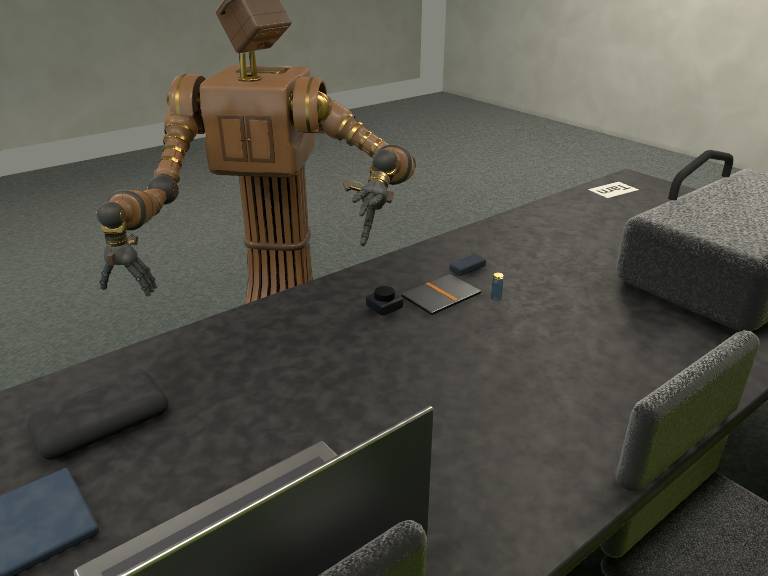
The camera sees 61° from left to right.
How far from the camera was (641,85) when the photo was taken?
19.261 feet

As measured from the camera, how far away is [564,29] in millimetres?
6312

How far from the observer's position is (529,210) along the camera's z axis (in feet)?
8.999

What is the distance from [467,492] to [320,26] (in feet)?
22.734

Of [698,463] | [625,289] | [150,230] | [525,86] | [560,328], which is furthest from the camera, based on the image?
[525,86]

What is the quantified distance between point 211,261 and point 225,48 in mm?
3719

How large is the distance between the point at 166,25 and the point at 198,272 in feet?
11.987

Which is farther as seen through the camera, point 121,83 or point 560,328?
point 121,83

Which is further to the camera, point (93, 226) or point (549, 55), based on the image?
point (549, 55)

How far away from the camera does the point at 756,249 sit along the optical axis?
6.145 ft

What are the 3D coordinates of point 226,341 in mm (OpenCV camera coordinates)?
(-458, 156, 1886)

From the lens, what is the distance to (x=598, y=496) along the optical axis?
1379 millimetres

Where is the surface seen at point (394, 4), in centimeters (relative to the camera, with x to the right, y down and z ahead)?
(12.7, -343.8, 786.6)

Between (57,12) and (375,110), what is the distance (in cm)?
313.9

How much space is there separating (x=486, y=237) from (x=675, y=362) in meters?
0.914

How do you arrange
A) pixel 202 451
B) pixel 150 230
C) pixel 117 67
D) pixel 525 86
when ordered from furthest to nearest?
pixel 525 86
pixel 117 67
pixel 150 230
pixel 202 451

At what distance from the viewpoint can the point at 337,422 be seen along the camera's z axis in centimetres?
158.2

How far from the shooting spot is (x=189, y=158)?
564.6cm

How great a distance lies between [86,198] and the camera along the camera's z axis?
190.17 inches

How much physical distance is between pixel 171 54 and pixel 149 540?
6127 mm

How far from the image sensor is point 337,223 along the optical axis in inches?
174.61

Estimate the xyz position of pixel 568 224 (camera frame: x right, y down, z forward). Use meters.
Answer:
(0.744, -0.256, 2.617)

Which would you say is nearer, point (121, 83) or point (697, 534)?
point (697, 534)
